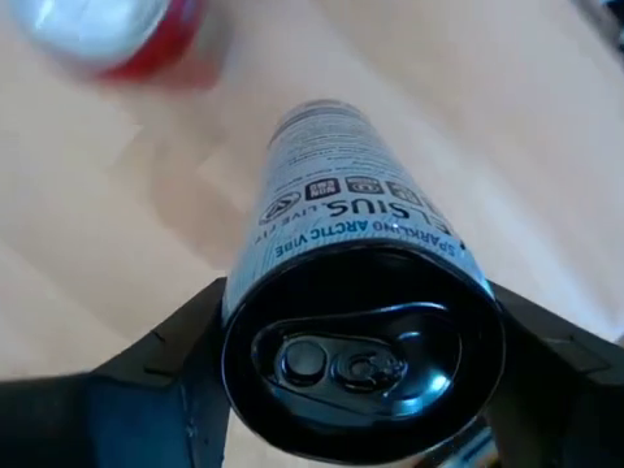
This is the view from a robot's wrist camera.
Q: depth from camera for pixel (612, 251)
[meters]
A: 0.296 m
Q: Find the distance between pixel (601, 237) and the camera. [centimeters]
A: 29.2 cm
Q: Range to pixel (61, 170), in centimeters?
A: 29.8 cm
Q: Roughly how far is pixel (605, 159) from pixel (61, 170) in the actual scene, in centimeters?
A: 37.0 cm
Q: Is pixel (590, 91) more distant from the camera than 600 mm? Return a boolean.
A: False
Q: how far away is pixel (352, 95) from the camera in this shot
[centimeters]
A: 25.8 cm
